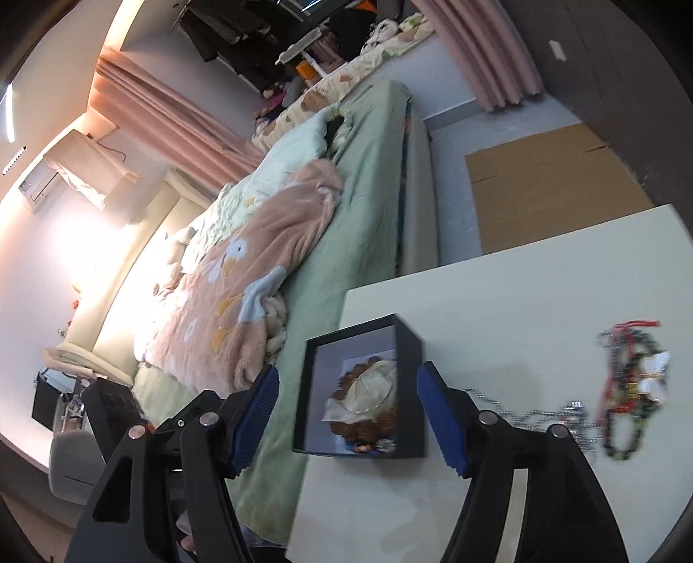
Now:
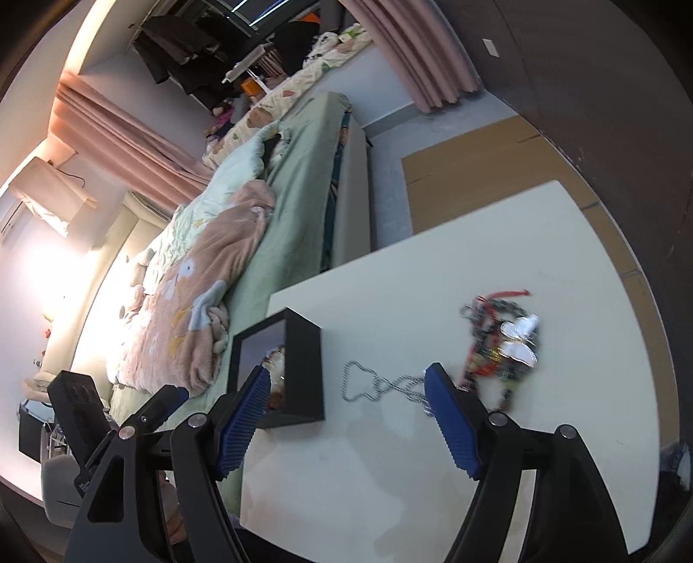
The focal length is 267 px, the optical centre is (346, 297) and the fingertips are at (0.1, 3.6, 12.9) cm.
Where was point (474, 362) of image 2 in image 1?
[614, 399]
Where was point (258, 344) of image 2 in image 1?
[338, 353]
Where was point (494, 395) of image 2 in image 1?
[625, 434]
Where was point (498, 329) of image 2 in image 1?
[636, 363]
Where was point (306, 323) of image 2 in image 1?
[409, 334]
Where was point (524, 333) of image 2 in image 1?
[659, 369]
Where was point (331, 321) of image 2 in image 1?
[437, 332]
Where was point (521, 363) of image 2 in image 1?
[654, 401]
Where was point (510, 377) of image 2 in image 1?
[643, 416]
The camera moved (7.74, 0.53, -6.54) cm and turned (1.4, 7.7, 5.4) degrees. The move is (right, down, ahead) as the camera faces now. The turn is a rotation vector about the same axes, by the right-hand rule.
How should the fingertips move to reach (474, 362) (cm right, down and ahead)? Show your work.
Match in image 1: (614, 399)
Lens distortion: too large to triangulate
Estimated depth ≈ 19.2 cm
Right of the camera ≈ 10.3 cm
Down from the camera ≈ 5.2 cm
From the fingertips = (right, down, depth) − fingertips = (10.3, 5.2, 19.2) − (0.1, 3.6, 12.9) = (10.2, 1.6, 6.3) cm
Would the fingertips close on that exact spot? no
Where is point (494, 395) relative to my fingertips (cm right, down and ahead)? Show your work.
Match in image 1: (625, 434)
Lens distortion: too large to triangulate
Estimated depth ≈ 17.5 cm
Right of the camera ≈ 11.6 cm
Down from the camera ≈ 7.6 cm
From the fingertips = (right, down, depth) − fingertips = (11.6, 7.6, 17.5) − (0.1, 3.6, 12.9) = (11.5, 4.0, 4.6) cm
Would the fingertips close on that exact spot? no
